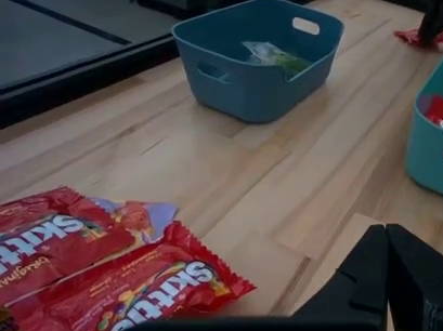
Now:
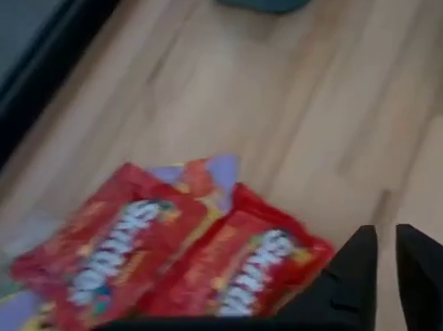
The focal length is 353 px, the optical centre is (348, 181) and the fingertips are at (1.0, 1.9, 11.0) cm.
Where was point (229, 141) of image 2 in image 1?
[173, 197]
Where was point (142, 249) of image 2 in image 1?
[47, 256]
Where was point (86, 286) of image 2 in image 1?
out of view
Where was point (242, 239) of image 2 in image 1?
[166, 263]
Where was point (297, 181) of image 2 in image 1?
[230, 237]
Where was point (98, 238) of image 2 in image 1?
[4, 234]
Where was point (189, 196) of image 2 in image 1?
[119, 225]
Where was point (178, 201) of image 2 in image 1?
[107, 226]
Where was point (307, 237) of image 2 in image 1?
[229, 274]
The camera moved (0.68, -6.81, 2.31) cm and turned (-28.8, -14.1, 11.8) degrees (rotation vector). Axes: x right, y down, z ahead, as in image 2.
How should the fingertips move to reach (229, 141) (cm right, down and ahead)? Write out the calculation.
Match in image 1: (173, 197)
Lens distortion: small
Corrected for the turn = (173, 197) rotated by (28.8, 14.1, -11.8) degrees = (251, 43)
Shift in y = 43 - 141 = -98 px
Pixels from centre = 43 - 181 = -138 px
Depth = (focal length * move down - pixels from centre * move ahead) / shift = (353 * (-6.81) - (-138) * 2.31) / (-98) = (-2403.93 - (-318.78)) / (-98) = -2085.15 / (-98) = 21.3 cm
Right of the camera = (x - centre x) * depth / focal length = (229 - 348) * 21.3 / 353 = -7.2 cm
Down from the camera = (y - centre y) * depth / focal length = (141 - 181) * 21.3 / 353 = -2.4 cm
Offset = (right, down, depth) - fingertips = (-7.2, -2.4, 21.3) - (1.0, 1.9, 11.0) = (-8.2, -4.3, 10.3) cm
Is that point where the fingertips would close? no
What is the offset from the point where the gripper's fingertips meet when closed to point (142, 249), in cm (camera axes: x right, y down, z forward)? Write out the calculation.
Match in image 1: (47, 256)
Lens distortion: small
Corrected for the turn = (47, 256) rotated by (28.8, 14.1, -11.8) degrees = (177, 121)
Shift in y = 121 - 249 = -128 px
Pixels from centre = 121 - 181 = -60 px
Depth = (focal length * move down - pixels from centre * move ahead) / shift = (353 * (-6.81) - (-60) * 2.31) / (-128) = (-2403.93 - (-138.6)) / (-128) = -2265.33 / (-128) = 17.7 cm
Right of the camera ~ -10.5 cm
Down from the camera ~ 3.5 cm
Offset = (right, down, depth) - fingertips = (-10.5, 3.5, 17.7) - (1.0, 1.9, 11.0) = (-11.5, 1.6, 6.7) cm
Is that point where the fingertips would close? no
